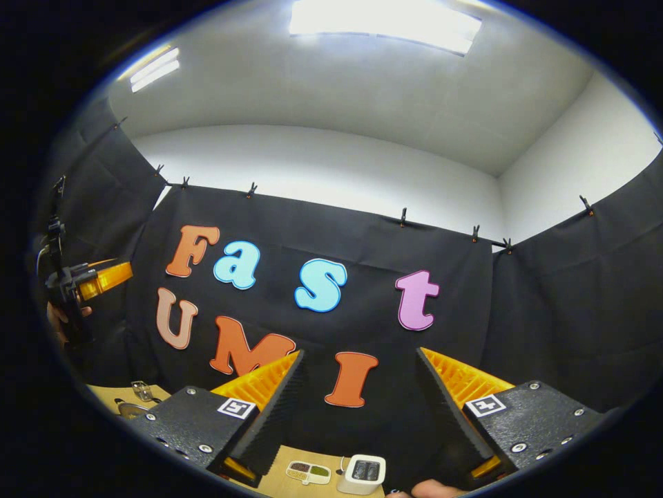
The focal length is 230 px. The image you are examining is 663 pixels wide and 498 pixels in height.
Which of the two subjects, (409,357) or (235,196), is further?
(235,196)

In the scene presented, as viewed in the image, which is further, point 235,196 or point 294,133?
point 294,133

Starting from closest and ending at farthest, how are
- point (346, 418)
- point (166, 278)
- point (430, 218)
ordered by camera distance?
point (346, 418) → point (166, 278) → point (430, 218)

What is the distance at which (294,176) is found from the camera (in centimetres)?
166.9

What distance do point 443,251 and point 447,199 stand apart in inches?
39.33

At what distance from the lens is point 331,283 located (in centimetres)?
76.8

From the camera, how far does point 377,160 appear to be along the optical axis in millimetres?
1709

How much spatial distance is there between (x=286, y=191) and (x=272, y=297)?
1.10 meters

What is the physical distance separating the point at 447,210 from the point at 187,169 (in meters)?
2.35

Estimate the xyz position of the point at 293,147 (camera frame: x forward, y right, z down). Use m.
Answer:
(1.774, -0.344, -0.994)

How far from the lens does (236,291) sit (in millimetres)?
794

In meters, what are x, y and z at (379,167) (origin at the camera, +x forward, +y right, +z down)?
(1.679, 0.364, -0.740)

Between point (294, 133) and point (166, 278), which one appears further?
point (294, 133)

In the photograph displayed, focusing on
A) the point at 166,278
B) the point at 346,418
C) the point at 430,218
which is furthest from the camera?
the point at 430,218

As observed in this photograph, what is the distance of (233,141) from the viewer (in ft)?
6.02

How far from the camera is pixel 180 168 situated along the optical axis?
176.4cm

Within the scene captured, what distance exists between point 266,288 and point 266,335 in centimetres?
18.9

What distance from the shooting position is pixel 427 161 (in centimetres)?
170.6

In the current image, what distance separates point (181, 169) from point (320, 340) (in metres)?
2.21

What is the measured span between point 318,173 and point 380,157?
1.790ft

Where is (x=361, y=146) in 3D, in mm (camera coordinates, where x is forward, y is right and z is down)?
(1767, 234, -998)

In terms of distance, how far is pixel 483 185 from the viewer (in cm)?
160.4

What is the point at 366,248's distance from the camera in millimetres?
836
